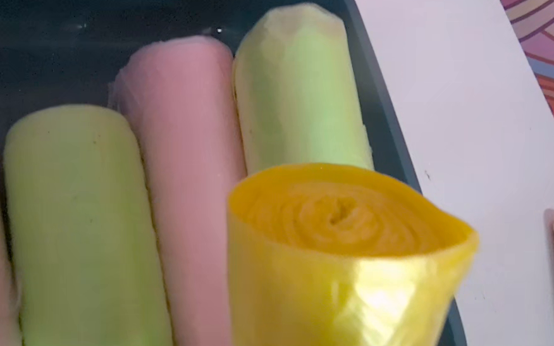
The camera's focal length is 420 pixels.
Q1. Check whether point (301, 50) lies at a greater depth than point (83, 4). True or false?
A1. false

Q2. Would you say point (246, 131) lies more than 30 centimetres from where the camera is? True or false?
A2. false

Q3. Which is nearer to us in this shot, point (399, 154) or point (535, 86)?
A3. point (399, 154)

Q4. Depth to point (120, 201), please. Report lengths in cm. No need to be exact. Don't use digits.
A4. sixteen centimetres

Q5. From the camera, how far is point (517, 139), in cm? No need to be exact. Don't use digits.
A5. thirty-seven centimetres

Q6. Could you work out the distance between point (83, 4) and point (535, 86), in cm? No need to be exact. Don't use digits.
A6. forty centimetres

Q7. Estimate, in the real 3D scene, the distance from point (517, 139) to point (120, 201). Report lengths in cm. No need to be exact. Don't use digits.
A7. thirty-five centimetres

